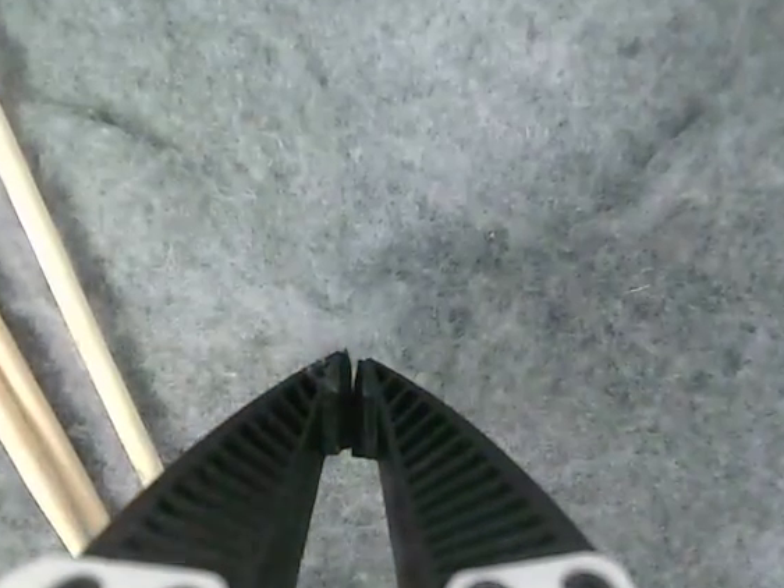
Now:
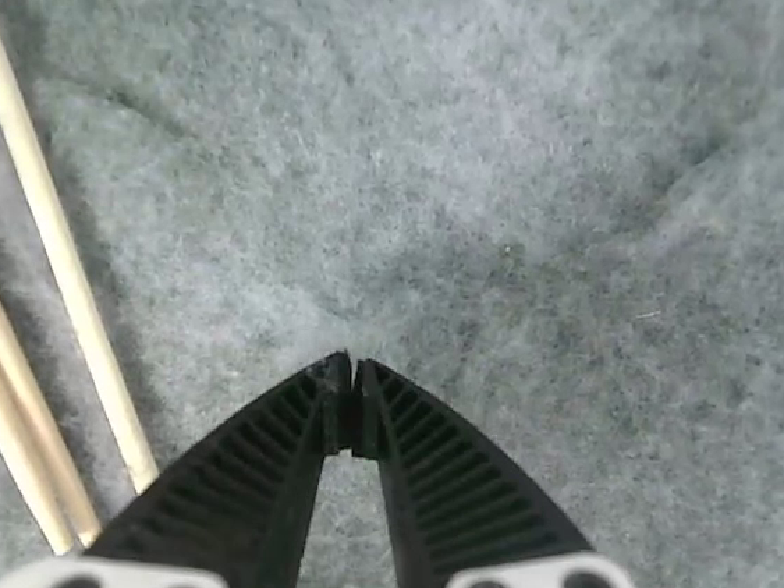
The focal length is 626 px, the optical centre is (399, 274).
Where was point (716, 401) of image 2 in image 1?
[712, 371]
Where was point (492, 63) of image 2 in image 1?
[462, 53]
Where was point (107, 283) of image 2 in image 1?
[104, 296]
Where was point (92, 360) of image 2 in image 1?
[95, 371]
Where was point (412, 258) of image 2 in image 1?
[398, 250]
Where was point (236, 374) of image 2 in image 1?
[234, 374]
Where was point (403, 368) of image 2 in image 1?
[397, 359]
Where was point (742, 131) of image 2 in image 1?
[718, 101]
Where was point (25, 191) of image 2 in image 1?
[19, 212]
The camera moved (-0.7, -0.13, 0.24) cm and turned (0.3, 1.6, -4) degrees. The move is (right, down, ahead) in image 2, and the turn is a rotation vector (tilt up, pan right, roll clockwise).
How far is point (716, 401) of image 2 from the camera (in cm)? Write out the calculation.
In image 1: (712, 371)
Lens distortion: small
Corrected for the turn = (712, 371) rotated by (-0.3, -1.6, 4) degrees = (683, 394)
Parallax in x = 683 - 716 = -33 px
Pixels from centre = 683 - 399 = 284 px
Depth = (focal length · move right - pixels from centre · move ahead) / parallax = (626 · (-0.7) - 284 · 0.24) / (-33) = (-438.2 - 68.16) / (-33) = -506.36 / (-33) = 15.3 cm
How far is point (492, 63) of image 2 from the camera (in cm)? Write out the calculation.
In image 1: (462, 53)
Lens distortion: small
Corrected for the turn = (462, 53) rotated by (-0.3, -1.6, 4) degrees = (459, 62)
Parallax in x = 459 - 492 = -33 px
Pixels from centre = 459 - 399 = 60 px
Depth = (focal length · move right - pixels from centre · move ahead) / parallax = (626 · (-0.7) - 60 · 0.24) / (-33) = (-438.2 - 14.4) / (-33) = -452.6 / (-33) = 13.7 cm
